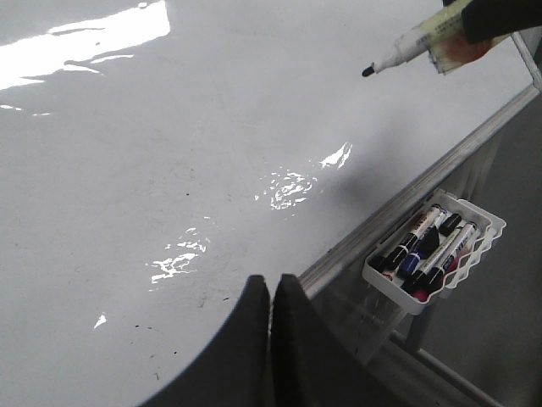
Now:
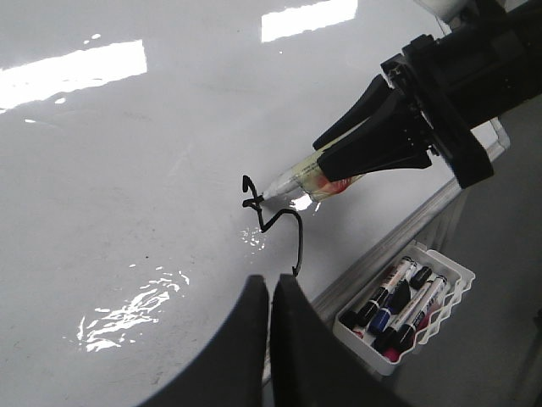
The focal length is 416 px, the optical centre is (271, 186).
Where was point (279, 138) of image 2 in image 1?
[308, 82]
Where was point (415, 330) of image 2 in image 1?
[444, 272]
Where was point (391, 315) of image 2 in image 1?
[420, 260]
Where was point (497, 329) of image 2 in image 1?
[527, 281]
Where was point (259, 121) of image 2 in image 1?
[288, 65]
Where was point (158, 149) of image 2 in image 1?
[192, 93]
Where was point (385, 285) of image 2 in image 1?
[414, 231]
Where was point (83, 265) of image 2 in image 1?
[130, 200]
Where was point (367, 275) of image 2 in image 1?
[397, 215]
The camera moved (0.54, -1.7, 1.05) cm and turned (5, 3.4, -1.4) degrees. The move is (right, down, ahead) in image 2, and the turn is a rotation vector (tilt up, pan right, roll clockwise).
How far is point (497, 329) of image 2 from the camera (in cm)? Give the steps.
In image 1: (527, 281)
Lens distortion: small
With the camera's turn undone = (527, 281) rotated by (-5, -3.4, 1.4) degrees = (497, 322)
Parallax in y = 322 - 329 = -7 px, too small to triangulate
Depth ≈ 133.9 cm
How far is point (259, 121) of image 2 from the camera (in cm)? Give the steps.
In image 1: (288, 65)
Lens distortion: small
With the camera's turn undone = (288, 65) rotated by (-5, -3.4, 1.4) degrees = (266, 104)
Parallax in y = 104 - 121 = -17 px
Pixels from centre = 104 - 186 = -82 px
Depth = (focal length × move down - pixels from centre × move ahead) / parallax = (416 × (-1.7) - (-82) × 1.05) / (-17) = (-707.2 - (-86.1)) / (-17) = -621.1 / (-17) = 36.5 cm
